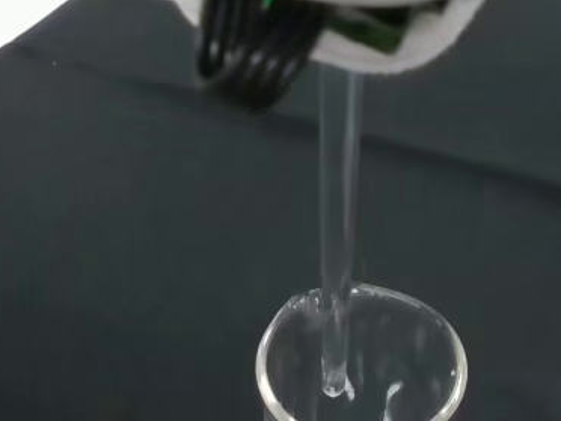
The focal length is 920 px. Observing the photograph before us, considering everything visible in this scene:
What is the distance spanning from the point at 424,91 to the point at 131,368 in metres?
0.28

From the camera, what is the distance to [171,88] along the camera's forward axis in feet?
1.98

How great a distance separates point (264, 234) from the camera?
493mm

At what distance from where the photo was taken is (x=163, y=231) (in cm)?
49.7

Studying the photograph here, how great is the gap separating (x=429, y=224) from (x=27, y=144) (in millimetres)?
245

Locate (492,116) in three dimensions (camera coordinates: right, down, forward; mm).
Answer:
(131, -58, 570)

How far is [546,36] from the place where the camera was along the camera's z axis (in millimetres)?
641

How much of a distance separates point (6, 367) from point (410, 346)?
0.21 meters

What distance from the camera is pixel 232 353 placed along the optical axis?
1.414ft

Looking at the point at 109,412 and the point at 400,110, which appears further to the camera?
the point at 400,110

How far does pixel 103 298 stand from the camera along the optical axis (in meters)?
0.46

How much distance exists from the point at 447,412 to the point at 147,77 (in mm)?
387

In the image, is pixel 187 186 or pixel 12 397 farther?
pixel 187 186

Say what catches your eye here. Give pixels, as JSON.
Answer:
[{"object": "rod", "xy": [335, 243]}]

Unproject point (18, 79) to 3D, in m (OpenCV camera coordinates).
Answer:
(-0.171, -0.086, 0.613)

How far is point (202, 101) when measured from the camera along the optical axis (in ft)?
1.94

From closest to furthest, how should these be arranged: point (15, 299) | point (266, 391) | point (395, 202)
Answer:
1. point (266, 391)
2. point (15, 299)
3. point (395, 202)

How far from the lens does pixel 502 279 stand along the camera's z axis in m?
0.46
